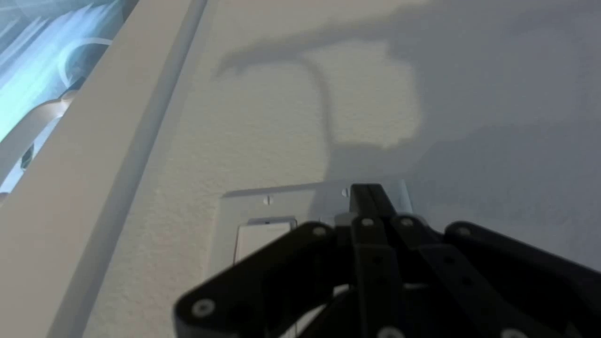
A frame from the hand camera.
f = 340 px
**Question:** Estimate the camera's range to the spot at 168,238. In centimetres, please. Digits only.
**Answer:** 20.3

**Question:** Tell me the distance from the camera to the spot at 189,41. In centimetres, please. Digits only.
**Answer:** 35.7

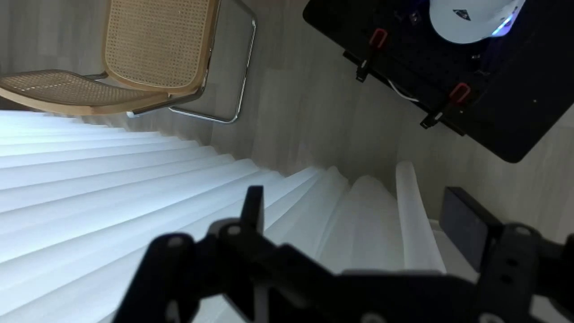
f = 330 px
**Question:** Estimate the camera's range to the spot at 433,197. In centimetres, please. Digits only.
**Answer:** 149.9

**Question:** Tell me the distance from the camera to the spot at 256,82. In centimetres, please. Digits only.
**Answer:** 164.0

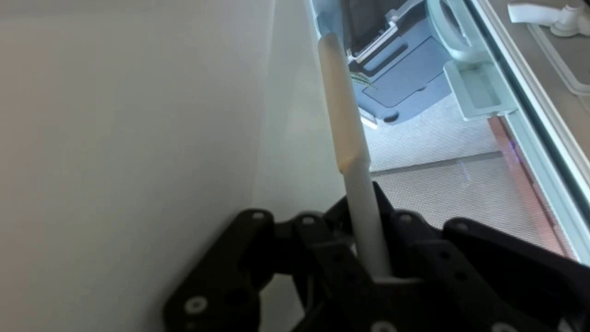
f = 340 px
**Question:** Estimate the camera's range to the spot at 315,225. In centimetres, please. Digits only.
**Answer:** 12.1

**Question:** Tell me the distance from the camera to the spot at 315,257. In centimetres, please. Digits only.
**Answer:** 9.9

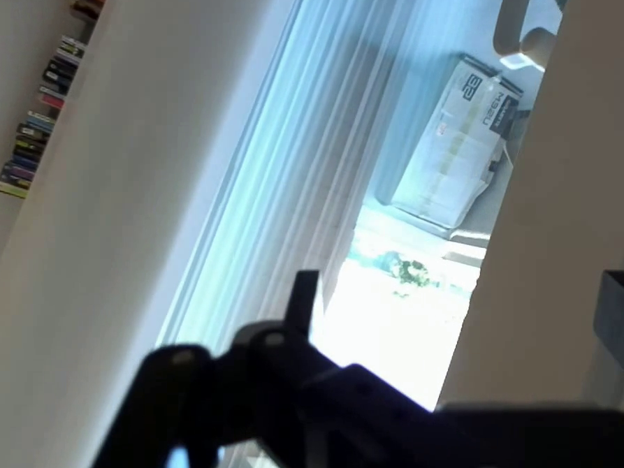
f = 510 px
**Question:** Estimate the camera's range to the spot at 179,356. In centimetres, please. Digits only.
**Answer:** 10.9

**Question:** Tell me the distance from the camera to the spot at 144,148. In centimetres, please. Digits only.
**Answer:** 63.1

